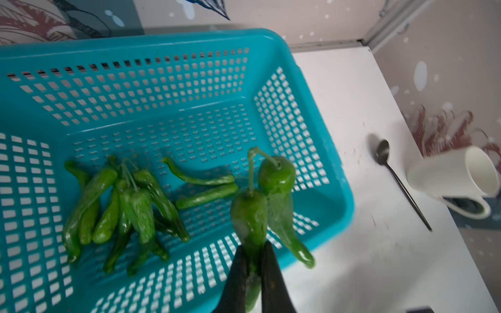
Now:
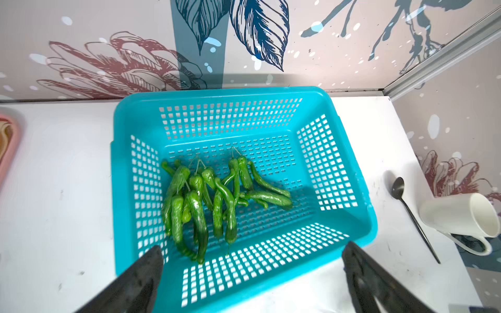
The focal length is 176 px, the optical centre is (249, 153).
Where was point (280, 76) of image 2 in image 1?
[227, 27]
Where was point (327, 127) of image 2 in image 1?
[286, 84]
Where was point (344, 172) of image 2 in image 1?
[310, 141]
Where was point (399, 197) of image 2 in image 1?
[384, 163]
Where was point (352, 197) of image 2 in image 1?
[322, 172]
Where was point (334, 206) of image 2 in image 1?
[303, 186]
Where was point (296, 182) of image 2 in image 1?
[257, 162]
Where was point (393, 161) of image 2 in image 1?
[376, 122]
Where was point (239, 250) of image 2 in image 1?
[177, 261]
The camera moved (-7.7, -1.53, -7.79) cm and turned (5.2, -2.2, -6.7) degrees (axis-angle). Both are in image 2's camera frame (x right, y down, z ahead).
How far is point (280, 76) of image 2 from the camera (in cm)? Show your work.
In image 1: (227, 27)
Lens distortion: small, but non-square pixels can throw off triangulation
Estimated depth ≈ 41.9 cm
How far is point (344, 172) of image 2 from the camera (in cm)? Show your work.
In image 1: (310, 141)
Lens distortion: small
Without the rotation = (310, 141) rotated by (-5.2, 2.2, 6.7) degrees = (318, 165)
Shift in x = 318 - 344 = -26 px
Pixels from centre = 318 - 249 = 69 px
Depth = (focal length · move right - pixels from centre · move ahead) / shift = (176 · (-7.7) - 69 · (-7.79)) / (-26) = (-1355.2 - (-537.51)) / (-26) = -817.69 / (-26) = 31.4 cm
